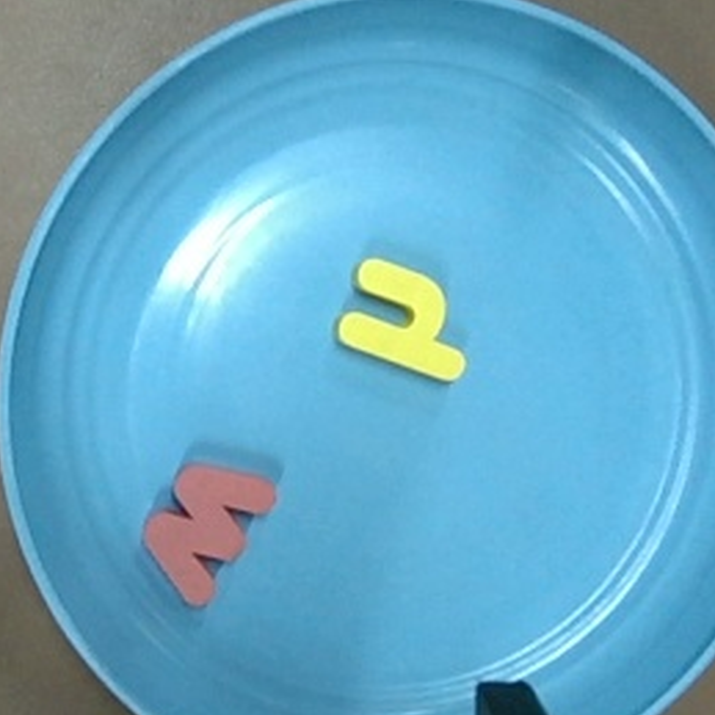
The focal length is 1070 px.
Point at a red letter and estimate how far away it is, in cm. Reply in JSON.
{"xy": [211, 525], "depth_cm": 26.5}
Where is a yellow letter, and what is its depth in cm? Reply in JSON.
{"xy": [404, 349], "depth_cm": 26.7}
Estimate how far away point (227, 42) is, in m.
0.247
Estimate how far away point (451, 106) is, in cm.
27.0
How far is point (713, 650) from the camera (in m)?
0.259
